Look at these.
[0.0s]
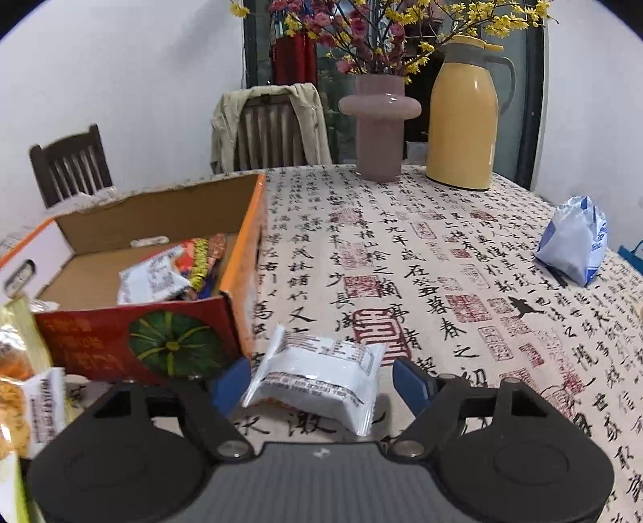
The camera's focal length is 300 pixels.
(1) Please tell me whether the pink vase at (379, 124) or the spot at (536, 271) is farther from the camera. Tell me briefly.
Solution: The pink vase at (379, 124).
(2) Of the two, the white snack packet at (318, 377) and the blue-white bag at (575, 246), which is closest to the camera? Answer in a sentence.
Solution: The closer one is the white snack packet.
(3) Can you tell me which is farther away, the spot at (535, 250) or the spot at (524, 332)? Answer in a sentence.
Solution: My answer is the spot at (535, 250).
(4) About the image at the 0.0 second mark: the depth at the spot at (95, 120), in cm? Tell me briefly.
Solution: Close to 85.1 cm.
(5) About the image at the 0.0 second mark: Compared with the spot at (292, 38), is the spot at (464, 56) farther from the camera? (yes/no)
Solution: No.
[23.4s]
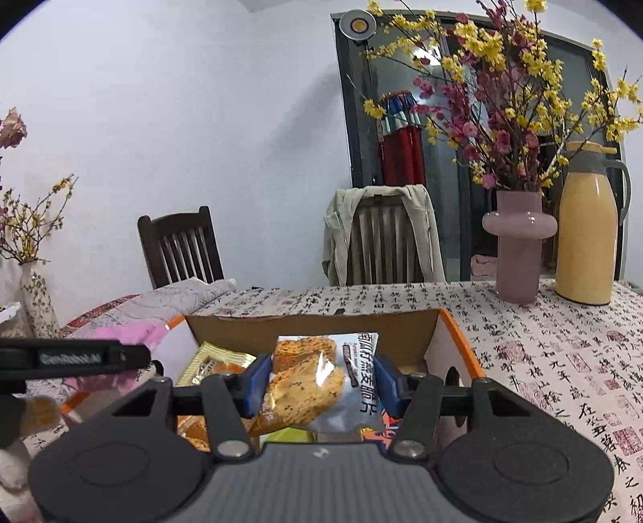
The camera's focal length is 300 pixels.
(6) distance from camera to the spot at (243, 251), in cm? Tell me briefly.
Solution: Looks like 158.3 cm.
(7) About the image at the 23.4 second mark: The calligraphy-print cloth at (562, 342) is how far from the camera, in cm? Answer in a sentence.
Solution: The camera is 31.3 cm from the calligraphy-print cloth at (562, 342).
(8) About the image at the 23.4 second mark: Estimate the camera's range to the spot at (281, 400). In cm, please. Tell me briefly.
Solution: Around 11.1 cm.
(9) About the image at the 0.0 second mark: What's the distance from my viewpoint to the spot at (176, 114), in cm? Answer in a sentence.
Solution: It's 142.9 cm away.
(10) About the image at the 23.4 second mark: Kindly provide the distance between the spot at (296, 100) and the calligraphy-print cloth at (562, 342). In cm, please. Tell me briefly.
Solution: About 194.7 cm, straight-line.
